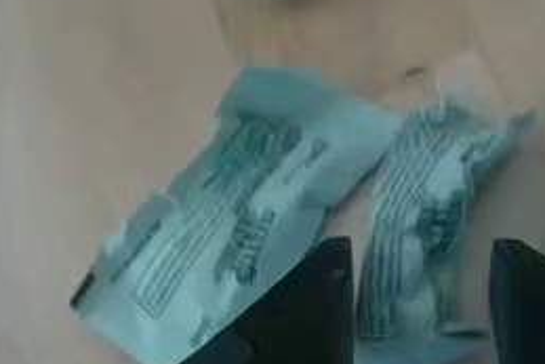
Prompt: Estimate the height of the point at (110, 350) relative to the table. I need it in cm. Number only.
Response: 0.0

